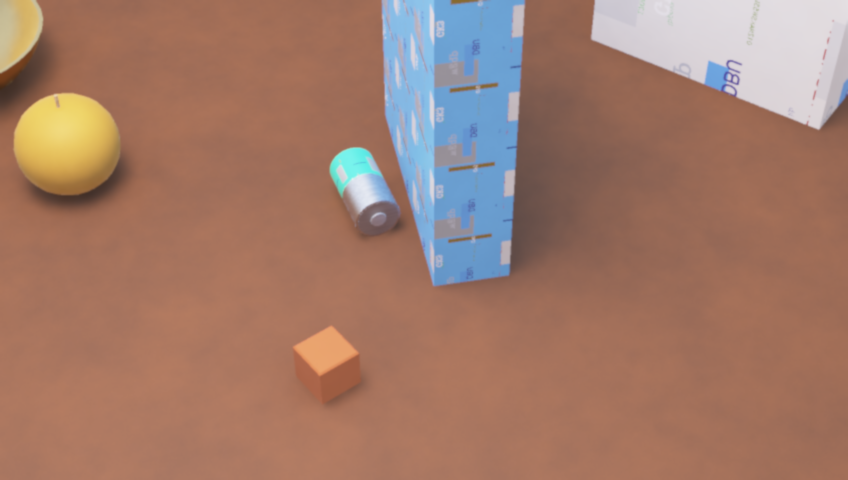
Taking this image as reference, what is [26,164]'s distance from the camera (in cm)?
93.6

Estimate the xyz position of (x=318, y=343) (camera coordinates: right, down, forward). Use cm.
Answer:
(-6.6, 6.5, 82.8)

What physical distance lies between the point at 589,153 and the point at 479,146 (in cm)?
20.1

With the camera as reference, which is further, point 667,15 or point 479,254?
point 667,15

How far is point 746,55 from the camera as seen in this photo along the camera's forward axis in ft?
3.359

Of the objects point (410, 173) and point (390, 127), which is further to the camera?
point (390, 127)

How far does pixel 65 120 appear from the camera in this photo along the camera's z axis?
3.049 ft

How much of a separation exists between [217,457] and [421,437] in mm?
124

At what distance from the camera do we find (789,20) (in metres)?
0.982

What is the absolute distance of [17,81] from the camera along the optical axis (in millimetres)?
1073

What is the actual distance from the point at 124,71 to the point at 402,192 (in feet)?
0.895

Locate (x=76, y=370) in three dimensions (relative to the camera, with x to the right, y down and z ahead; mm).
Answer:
(-223, 84, 852)

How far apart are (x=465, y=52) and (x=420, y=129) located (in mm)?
102

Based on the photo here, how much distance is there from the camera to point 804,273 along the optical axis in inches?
35.89

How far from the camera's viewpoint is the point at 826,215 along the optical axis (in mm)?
954

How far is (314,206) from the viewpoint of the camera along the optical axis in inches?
37.92

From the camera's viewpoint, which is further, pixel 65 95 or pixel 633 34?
pixel 633 34
